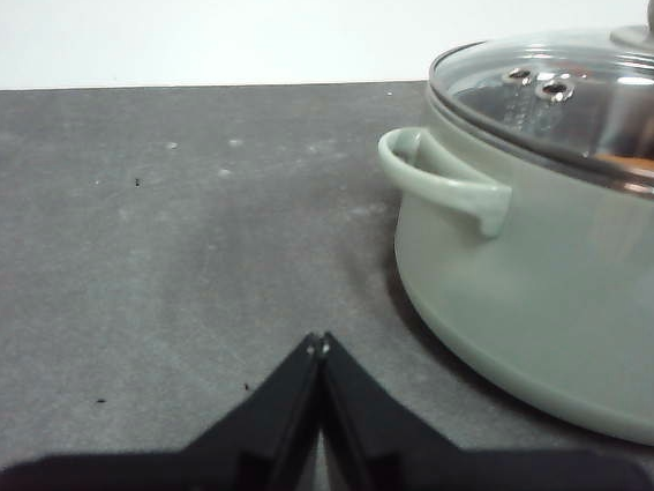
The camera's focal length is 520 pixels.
The extra depth of the spot at pixel 208,36 over the spot at pixel 95,148 is 0.17 m.
The extra depth of the spot at pixel 276,53 over the spot at pixel 528,265 is 0.50 m.
The extra depth of the spot at pixel 295,150 over the spot at pixel 43,409 is 0.29 m.
The distance from the camera to the spot at pixel 397,283 comes out to 0.36 m.
Straight-line distance, the spot at pixel 95,148 to the spot at pixel 397,283: 0.35 m.
A string stretched from the spot at pixel 43,409 to the spot at pixel 295,150 would measure 0.36 m.
